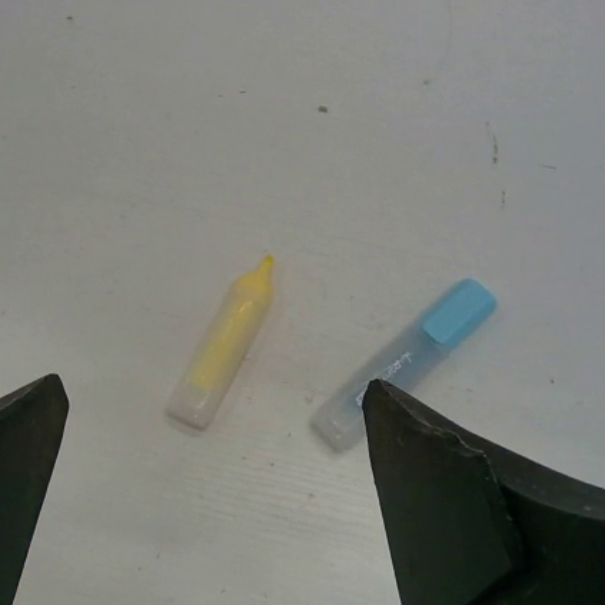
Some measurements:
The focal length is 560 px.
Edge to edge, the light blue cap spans 23 mm.
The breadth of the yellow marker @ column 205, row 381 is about 23 mm.
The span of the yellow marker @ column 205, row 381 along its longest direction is 104 mm.
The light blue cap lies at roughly 292 mm from the camera.
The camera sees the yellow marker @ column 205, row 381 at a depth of 287 mm.
